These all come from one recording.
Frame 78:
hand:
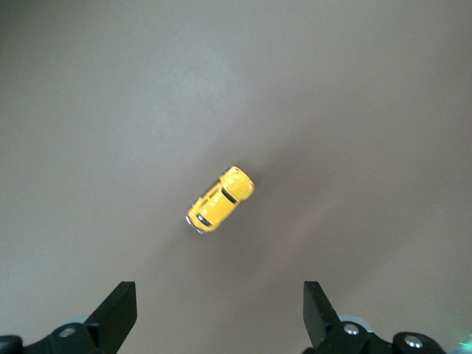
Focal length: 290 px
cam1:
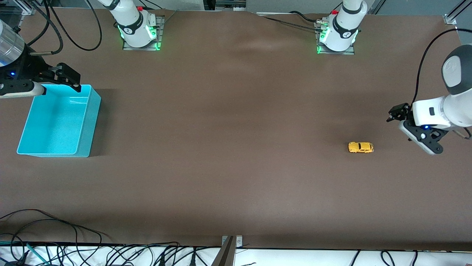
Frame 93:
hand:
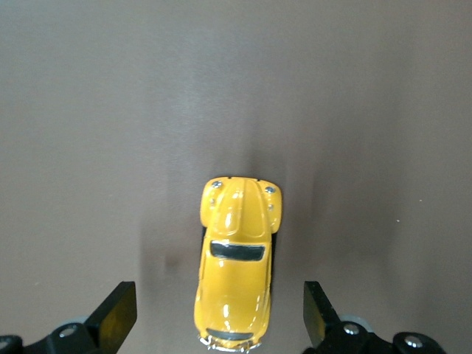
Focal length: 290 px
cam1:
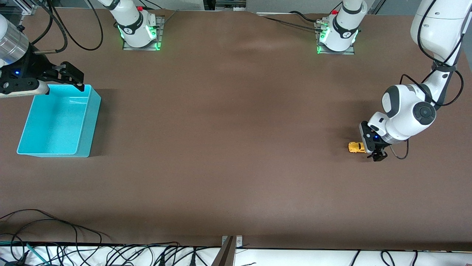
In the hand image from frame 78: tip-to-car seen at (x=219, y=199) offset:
left by 1.5 cm, up by 1.4 cm, forward by 23.7 cm
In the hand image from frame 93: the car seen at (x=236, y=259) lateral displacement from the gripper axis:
right by 0.9 cm
